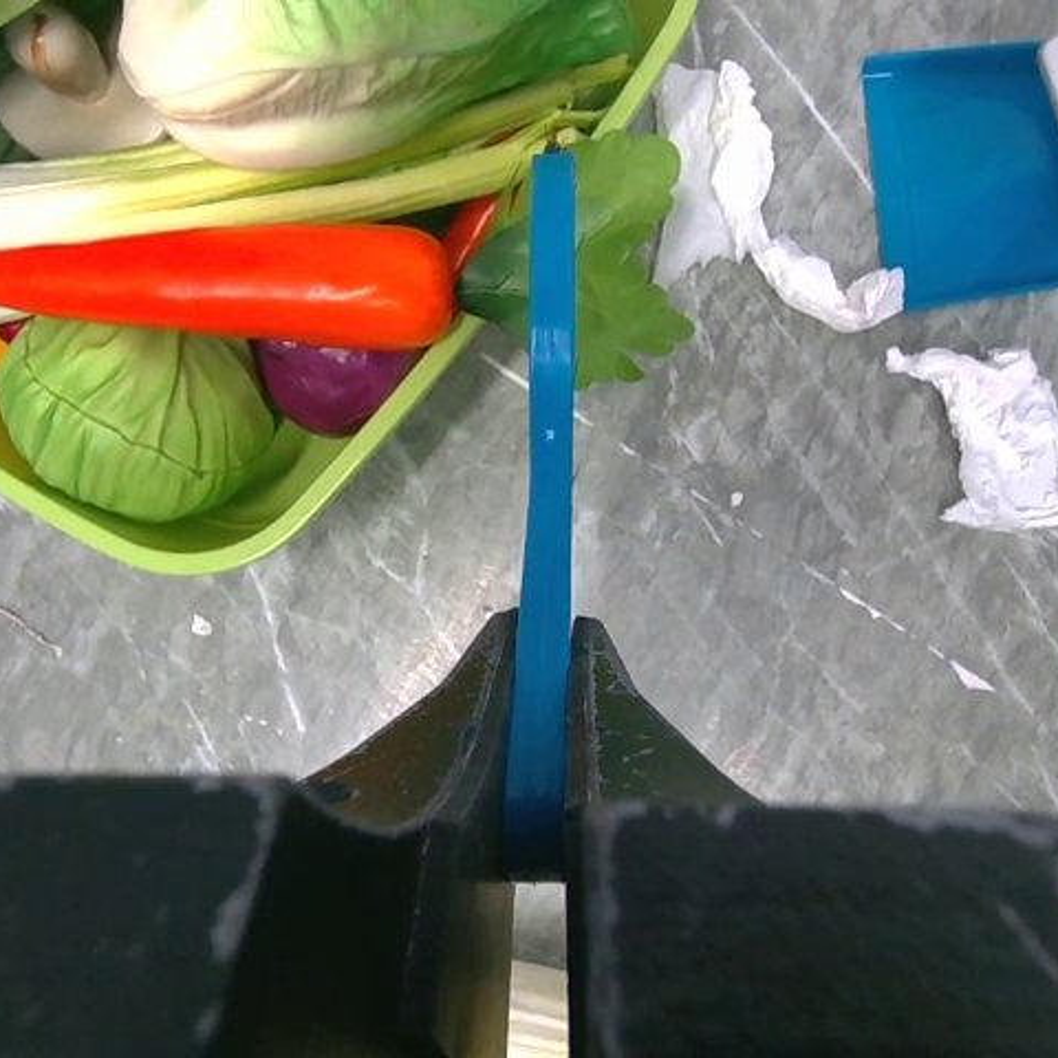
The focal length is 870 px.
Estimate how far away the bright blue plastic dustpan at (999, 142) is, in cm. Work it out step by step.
Actual span: about 11.9 cm
Edges: (989, 46), (1015, 294)
Span in the image = sqrt((1015 - 989)^2 + (294 - 46)^2) = 249 px
Depth = focal length * actual span / span in the image = 870 * 11.9 / 249 = 41.6 cm
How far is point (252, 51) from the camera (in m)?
0.275
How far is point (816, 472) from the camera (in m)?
0.409
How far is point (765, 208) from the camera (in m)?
0.413
